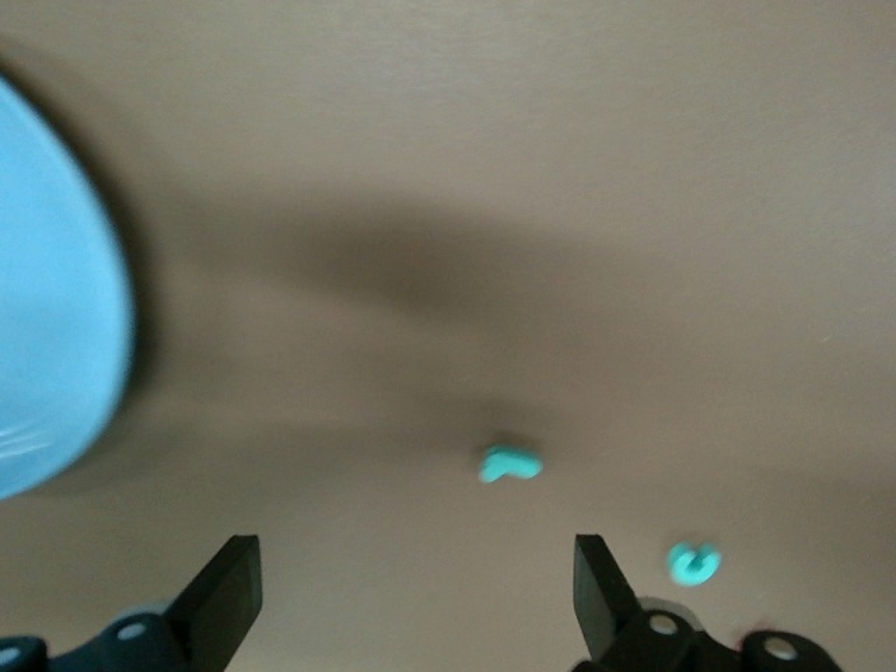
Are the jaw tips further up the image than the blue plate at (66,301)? no
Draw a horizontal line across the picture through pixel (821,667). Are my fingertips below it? no
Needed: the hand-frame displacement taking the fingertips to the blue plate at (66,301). 0.144 meters to the left, 0.074 meters up, 0.058 meters forward
